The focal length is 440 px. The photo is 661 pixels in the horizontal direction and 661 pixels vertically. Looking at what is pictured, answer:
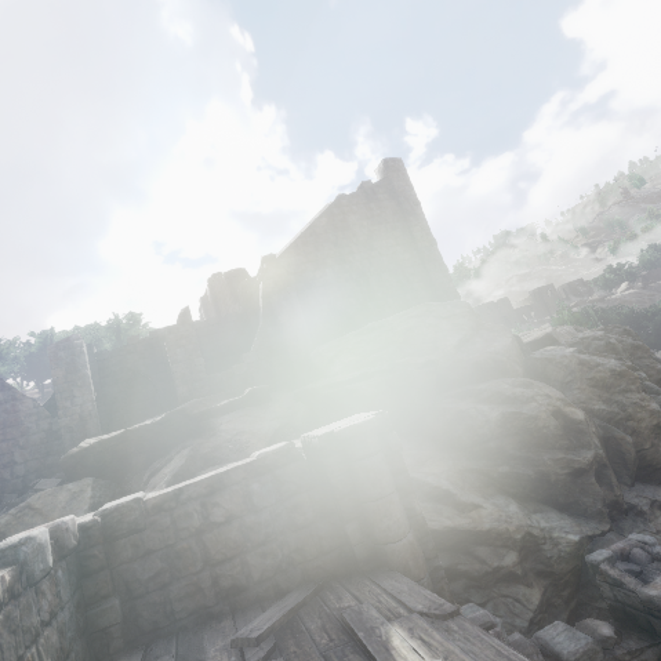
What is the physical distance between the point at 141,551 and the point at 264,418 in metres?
10.0

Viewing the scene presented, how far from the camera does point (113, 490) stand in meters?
13.8

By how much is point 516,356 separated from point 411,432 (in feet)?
17.1

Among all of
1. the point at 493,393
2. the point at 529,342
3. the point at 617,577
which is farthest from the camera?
the point at 529,342

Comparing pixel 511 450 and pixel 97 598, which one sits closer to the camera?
pixel 97 598

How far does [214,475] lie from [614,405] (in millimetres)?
14995

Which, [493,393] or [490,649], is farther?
[493,393]

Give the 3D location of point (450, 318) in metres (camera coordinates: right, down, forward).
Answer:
(4.86, -0.58, 18.85)

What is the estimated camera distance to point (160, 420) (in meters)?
15.3

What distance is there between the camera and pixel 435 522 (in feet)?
36.5

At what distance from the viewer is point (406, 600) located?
5883mm

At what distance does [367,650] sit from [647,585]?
6.52 metres

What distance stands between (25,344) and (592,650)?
89.4 meters

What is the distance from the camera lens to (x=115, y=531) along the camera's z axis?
6388 millimetres

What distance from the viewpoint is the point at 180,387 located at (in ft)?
61.3

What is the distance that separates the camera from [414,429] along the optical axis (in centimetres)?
1541

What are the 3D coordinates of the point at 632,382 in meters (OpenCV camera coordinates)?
(10.54, 1.75, 16.96)

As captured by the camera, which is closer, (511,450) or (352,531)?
(352,531)

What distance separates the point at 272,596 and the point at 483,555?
6.11 m

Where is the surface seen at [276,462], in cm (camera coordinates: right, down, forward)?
(-90, 211, 729)

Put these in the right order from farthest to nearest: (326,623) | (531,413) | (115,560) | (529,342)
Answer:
(529,342) → (531,413) → (115,560) → (326,623)

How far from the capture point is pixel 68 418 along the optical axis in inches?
662

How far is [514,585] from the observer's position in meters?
10.8
